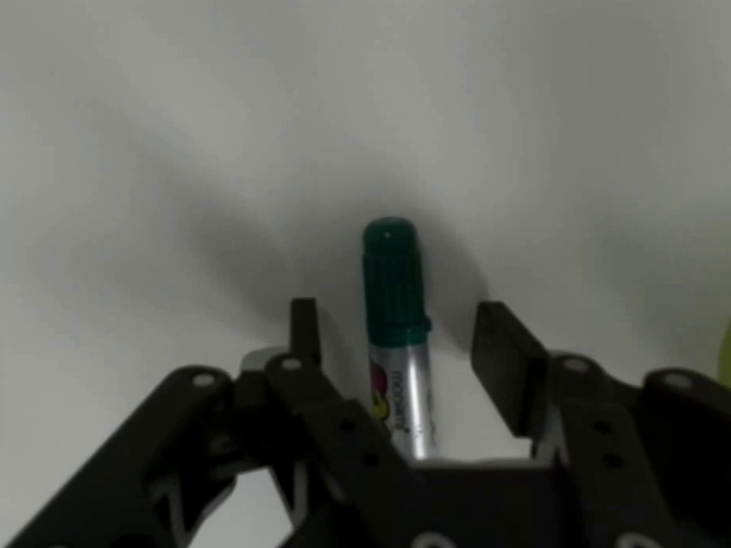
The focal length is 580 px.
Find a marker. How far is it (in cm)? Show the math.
Location: (399, 325)
Opposite edges: (369, 340), (427, 337)
Apparent span = sqrt((427 - 369)^2 + (340 - 337)^2) = 58 px
Physical span ≈ 1.6 cm
Depth = focal length * physical span / apparent span = 580 * 1.6 / 58 = 16.0 cm
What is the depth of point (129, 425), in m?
0.104
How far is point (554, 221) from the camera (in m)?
0.159
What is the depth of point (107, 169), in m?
0.164
